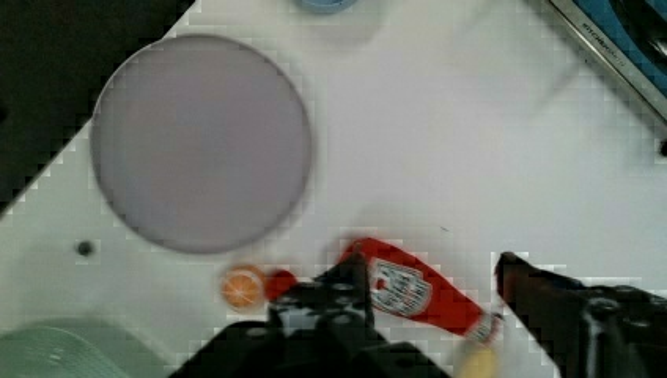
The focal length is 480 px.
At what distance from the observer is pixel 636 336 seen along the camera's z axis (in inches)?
4.18

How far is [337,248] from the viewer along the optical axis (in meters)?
0.56

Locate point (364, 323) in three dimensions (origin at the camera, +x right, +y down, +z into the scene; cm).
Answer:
(0.5, 3.1, 10.9)

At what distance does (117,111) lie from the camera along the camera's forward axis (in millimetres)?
536

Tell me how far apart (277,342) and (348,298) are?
0.097 feet

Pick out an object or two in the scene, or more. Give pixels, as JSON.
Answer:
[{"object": "oven", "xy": [614, 43]}, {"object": "red ketchup bottle", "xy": [409, 290]}]

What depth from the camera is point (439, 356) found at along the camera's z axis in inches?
22.70

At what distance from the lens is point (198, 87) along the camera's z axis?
53.8 centimetres

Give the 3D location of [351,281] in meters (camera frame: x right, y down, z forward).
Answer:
(0.003, 0.028, 0.138)

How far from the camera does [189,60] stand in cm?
53.1

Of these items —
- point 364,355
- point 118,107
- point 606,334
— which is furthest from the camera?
point 118,107

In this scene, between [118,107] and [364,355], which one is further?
[118,107]

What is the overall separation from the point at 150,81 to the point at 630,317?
526 mm

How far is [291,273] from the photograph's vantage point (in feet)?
1.85

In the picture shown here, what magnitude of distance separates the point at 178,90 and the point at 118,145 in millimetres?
90

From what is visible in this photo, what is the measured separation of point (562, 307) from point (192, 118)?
1.561ft

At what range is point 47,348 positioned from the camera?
0.53 metres

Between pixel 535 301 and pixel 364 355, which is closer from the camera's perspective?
pixel 364 355
